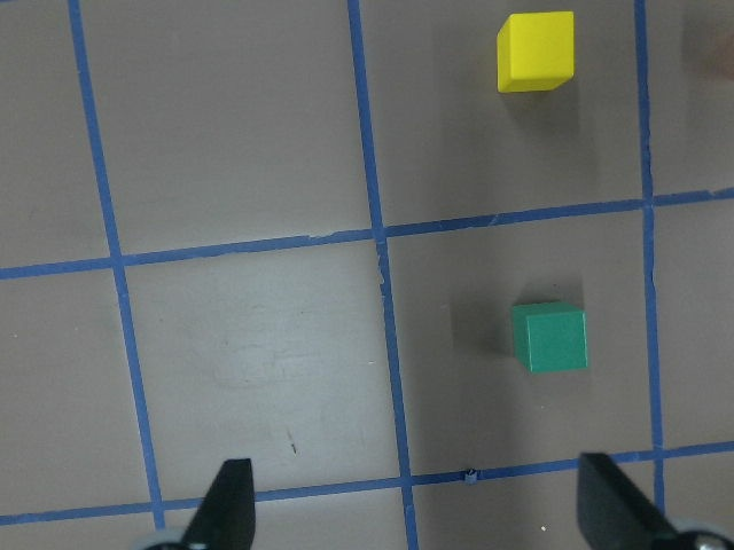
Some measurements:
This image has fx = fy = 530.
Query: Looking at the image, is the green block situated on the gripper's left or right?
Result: Right
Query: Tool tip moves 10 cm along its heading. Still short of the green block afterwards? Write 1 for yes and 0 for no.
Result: 1
